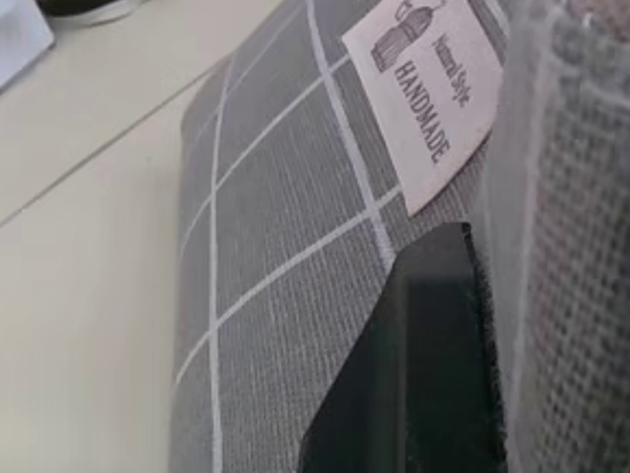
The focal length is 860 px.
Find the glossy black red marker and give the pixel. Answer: Not in view
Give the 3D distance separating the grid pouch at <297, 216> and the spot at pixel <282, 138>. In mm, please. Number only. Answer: 26
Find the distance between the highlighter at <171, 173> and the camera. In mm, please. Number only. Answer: No highlighter in this image
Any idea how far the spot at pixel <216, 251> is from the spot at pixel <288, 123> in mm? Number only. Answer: 28
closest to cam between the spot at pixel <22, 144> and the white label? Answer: white label
